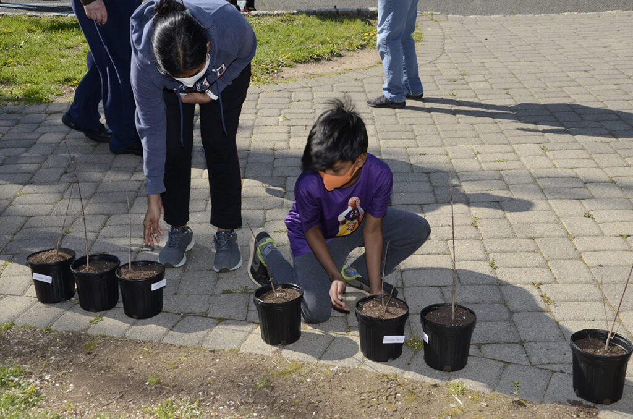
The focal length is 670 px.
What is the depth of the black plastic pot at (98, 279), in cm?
394.5
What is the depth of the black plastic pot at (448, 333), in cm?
336.9
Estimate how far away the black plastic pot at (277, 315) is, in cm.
361.3
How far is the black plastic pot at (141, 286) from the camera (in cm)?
387.5
